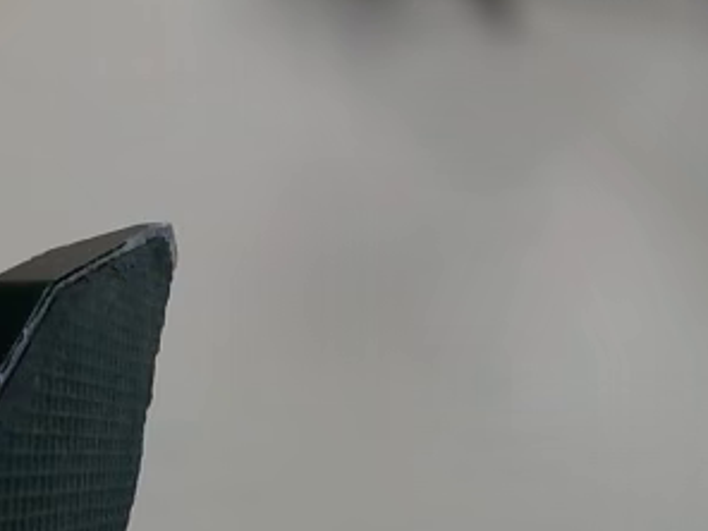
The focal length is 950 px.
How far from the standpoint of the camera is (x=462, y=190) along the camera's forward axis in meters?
0.254

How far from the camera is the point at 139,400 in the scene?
9.3 cm

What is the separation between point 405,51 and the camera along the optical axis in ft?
0.938

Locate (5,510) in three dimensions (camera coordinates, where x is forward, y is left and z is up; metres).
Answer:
(0.067, 0.023, -0.016)

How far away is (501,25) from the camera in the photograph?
294 mm

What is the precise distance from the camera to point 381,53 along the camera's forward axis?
0.285 meters

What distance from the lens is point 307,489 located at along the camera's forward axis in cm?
20.5

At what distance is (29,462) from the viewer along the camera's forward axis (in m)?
0.070

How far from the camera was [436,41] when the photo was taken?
28.9 centimetres

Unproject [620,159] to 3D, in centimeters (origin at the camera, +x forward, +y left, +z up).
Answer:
(26.2, -7.5, 3.0)

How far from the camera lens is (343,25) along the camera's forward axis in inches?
11.53

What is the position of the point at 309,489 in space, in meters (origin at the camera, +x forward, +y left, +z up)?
(0.205, 0.009, -0.047)

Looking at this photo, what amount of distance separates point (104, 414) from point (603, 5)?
25.8 cm
